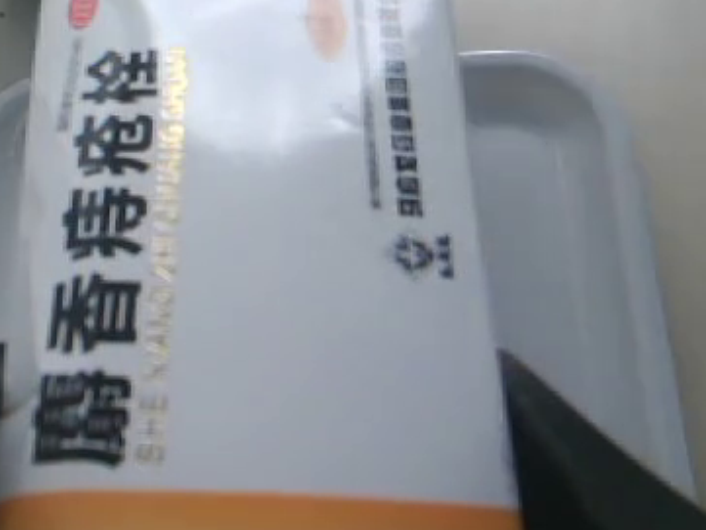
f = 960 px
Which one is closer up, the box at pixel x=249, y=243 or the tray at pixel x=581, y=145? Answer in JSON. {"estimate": "box"}
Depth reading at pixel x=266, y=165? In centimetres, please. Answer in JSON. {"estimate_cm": 10.7}
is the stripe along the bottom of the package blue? No, it's orange.
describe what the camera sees A mostly white package with large black Chinese characters and an orange band fills much of the view, sitting over a pale grey tray with rounded corners. The surface around it is light beige, and a dark shape cuts into the lower right. The image is a bit blurry, with glare on the package.
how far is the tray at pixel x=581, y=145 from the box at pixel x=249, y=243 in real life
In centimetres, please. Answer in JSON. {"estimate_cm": 18.8}
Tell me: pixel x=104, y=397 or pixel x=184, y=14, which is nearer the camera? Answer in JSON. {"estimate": "pixel x=104, y=397"}
